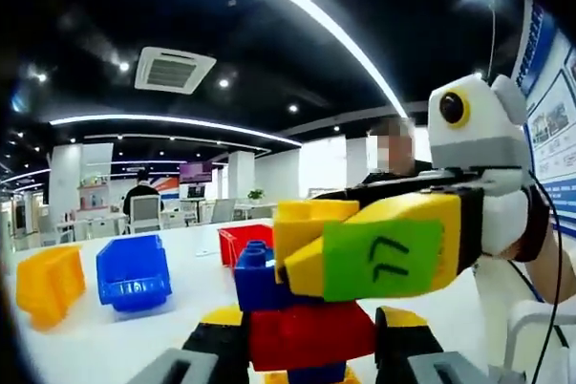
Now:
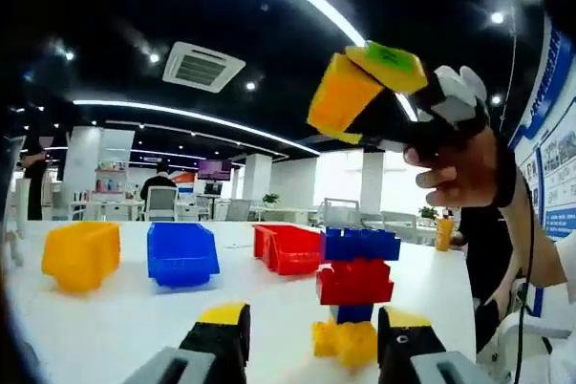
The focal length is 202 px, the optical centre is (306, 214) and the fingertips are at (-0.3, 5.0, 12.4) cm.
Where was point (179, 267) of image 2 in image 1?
[130, 291]
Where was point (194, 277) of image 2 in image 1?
[148, 300]
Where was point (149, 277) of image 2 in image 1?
[103, 304]
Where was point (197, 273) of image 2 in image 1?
[150, 295]
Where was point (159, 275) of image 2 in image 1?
[113, 301]
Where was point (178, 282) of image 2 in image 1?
[133, 306]
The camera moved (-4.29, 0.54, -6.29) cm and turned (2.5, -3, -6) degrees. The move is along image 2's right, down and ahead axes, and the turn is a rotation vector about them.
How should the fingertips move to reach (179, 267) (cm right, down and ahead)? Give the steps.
Same point in image 1: (130, 291)
Lens distortion: too large to triangulate
Estimated depth ≈ 24.1 cm
Right of the camera ≈ -18.4 cm
Down from the camera ≈ 7.6 cm
From the fingertips = (right, down, depth) - fingertips = (-18.4, 7.6, 24.1) - (-0.3, 5.0, 12.4) = (-18.1, 2.6, 11.7) cm
Between the fingers? no
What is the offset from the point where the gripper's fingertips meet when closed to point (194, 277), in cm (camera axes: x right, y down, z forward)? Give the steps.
Same point in image 1: (148, 300)
Lens distortion: too large to triangulate
Estimated depth ≈ 26.2 cm
Right of the camera ≈ -17.1 cm
Down from the camera ≈ 9.5 cm
From the fingertips = (right, down, depth) - fingertips = (-17.1, 9.5, 26.2) - (-0.3, 5.0, 12.4) = (-16.8, 4.5, 13.8) cm
Between the fingers? no
